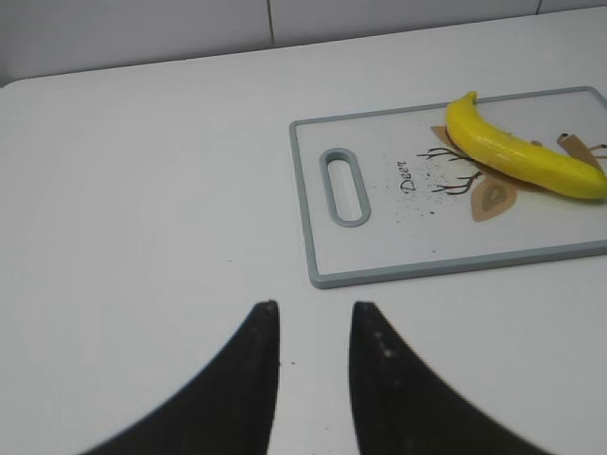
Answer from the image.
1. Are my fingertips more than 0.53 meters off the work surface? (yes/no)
no
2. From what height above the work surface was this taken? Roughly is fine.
0.35 meters
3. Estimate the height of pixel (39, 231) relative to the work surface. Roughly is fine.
0.00 meters
